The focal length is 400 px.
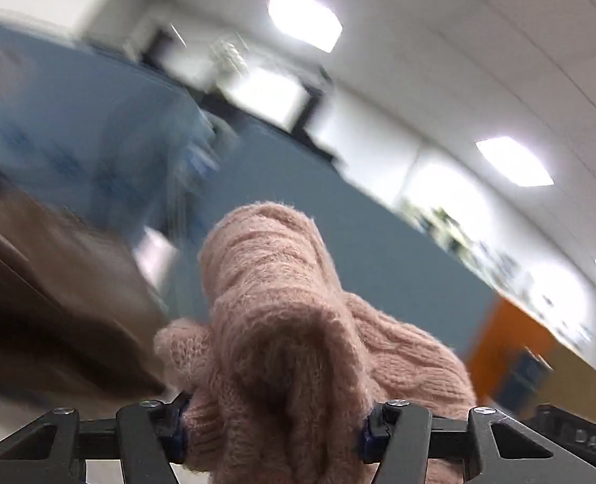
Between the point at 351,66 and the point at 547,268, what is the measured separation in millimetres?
3445

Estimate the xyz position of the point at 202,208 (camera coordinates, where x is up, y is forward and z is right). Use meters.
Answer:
(0.038, 0.423, -0.103)

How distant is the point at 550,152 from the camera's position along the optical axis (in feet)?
9.299

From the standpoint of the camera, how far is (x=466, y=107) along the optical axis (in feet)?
10.302

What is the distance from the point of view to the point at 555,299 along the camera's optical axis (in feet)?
14.467

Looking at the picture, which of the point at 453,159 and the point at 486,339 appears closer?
the point at 486,339

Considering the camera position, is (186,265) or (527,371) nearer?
(186,265)

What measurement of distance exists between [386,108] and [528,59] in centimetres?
212.3

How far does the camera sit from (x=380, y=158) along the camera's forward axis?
164.21 inches

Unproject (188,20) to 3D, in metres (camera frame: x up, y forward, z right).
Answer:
(2.467, 3.763, -1.150)

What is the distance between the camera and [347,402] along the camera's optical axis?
107mm

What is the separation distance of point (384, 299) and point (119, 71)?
0.439m

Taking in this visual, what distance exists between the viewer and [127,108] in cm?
40.4

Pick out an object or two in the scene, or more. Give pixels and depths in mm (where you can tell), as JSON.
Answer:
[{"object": "brown garment", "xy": [10, 306], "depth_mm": 182}, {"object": "pink cable-knit sweater", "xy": [276, 338]}]

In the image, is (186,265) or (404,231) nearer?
(186,265)

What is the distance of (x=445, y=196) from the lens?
4.253m

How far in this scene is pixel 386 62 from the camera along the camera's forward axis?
125.84 inches

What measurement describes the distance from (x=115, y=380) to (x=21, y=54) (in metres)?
0.456
